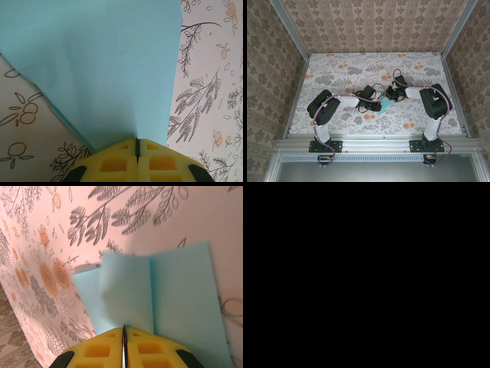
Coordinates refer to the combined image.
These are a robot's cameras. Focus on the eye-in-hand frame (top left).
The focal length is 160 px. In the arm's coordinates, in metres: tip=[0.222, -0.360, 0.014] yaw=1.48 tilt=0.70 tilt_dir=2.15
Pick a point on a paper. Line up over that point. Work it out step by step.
Paper: at (103, 62)
Where the gripper would land: (134, 145)
Offset right in the image ≈ -0.019 m
Offset up in the image ≈ 0.048 m
Image right, in the arm's axes = (cos(yaw), sin(yaw)) = (cos(1.48), sin(1.48)) = (0.091, 0.996)
Image up, in the arm's axes = (-sin(yaw), cos(yaw)) = (-0.996, 0.091)
Move = offset right × image right + offset up × image up = -0.019 × (0.091, 0.996) + 0.048 × (-0.996, 0.091) = (-0.050, -0.015) m
Goal = tip + move = (0.222, -0.360) + (-0.050, -0.015) = (0.172, -0.375) m
Distance to move = √((-0.050)² + (-0.015)²) = 0.052 m
Lined up to begin with (within 0.02 m)? 0.052 ≥ 0.02, so no
